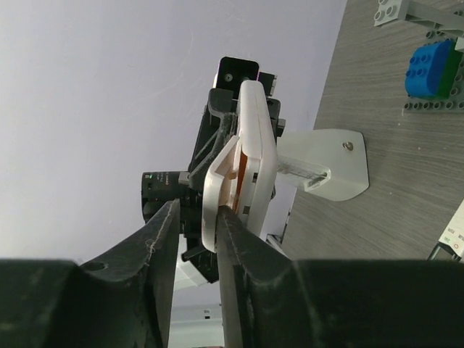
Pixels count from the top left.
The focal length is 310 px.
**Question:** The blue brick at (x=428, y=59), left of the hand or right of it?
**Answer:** right

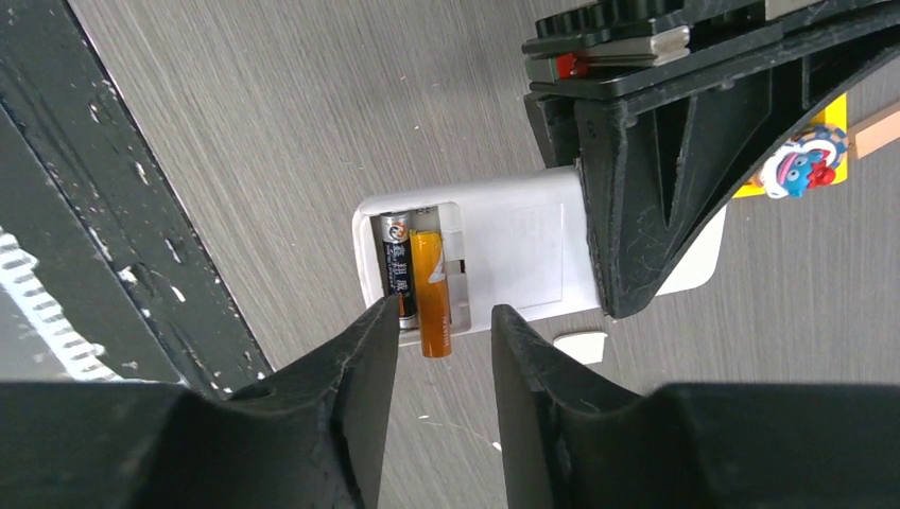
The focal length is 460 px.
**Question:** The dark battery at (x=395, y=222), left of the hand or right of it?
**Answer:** left

